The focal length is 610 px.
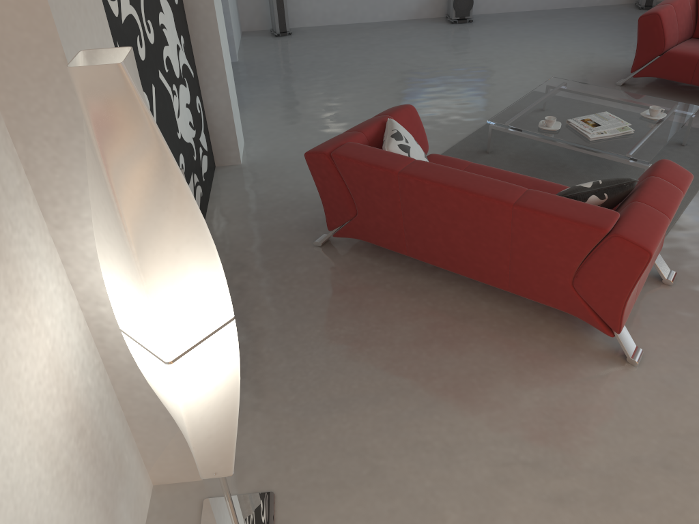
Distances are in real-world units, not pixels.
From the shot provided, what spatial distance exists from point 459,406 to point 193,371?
1463 mm

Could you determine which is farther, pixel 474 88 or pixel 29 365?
pixel 474 88

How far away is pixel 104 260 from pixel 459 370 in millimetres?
1861

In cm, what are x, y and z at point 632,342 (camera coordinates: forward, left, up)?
(290, -136, -38)

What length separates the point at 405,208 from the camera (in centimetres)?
310

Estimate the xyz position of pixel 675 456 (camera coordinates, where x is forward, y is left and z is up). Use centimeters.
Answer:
(245, -132, -79)

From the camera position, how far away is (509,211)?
271 centimetres

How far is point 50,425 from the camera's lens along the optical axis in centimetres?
163

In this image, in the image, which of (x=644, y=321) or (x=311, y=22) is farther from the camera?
(x=311, y=22)

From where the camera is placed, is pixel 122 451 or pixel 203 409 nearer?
pixel 203 409

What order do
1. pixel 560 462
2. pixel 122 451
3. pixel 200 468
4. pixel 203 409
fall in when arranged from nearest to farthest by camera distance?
pixel 203 409
pixel 200 468
pixel 122 451
pixel 560 462

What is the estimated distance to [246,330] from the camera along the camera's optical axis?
3.18 meters

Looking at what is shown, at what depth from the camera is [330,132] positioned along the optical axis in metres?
5.11

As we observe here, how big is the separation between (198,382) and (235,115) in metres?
3.30

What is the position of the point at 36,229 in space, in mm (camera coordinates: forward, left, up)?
(1645, 851, 88)

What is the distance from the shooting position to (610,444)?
8.25ft

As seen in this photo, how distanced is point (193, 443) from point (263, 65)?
551 cm

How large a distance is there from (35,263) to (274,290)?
6.12 feet

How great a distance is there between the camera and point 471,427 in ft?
8.57

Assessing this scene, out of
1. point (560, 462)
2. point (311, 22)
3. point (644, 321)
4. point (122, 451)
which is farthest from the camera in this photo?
point (311, 22)

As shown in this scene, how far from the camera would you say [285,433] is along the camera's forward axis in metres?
2.63

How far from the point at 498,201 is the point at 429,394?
3.05 ft

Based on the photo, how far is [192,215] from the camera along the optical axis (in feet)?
4.69
